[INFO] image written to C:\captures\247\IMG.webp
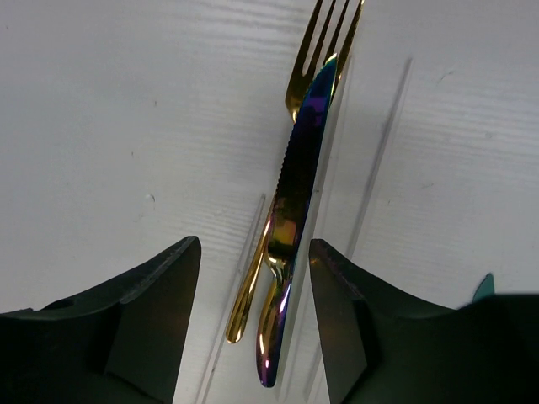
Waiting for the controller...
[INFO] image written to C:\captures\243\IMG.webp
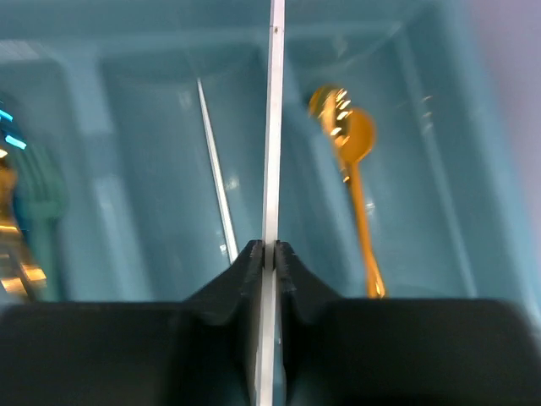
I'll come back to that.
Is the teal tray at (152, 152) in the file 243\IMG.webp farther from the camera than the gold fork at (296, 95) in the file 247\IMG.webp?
Yes
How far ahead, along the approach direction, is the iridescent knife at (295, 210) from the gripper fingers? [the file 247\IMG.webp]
0.032 m
